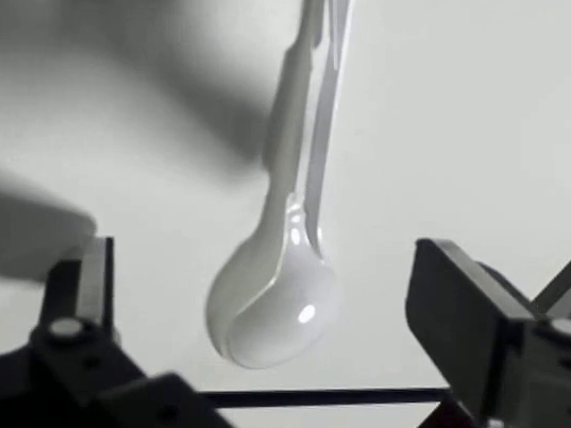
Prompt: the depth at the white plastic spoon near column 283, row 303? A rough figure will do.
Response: 0.21 m.

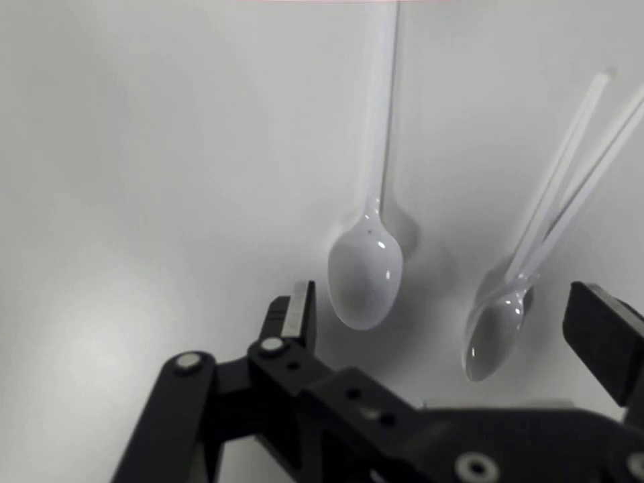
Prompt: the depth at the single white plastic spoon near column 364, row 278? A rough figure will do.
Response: 0.24 m.

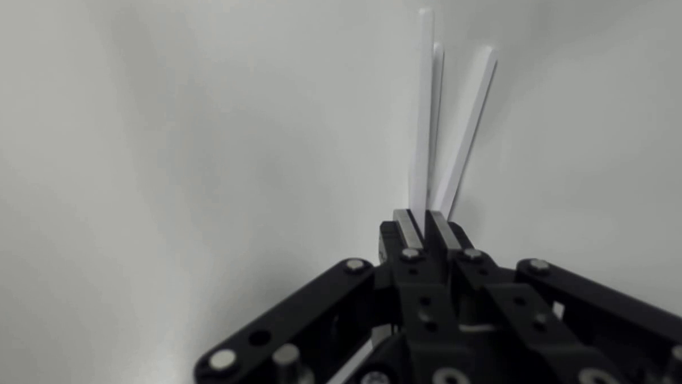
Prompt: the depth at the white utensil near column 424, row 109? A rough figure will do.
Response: 0.18 m.

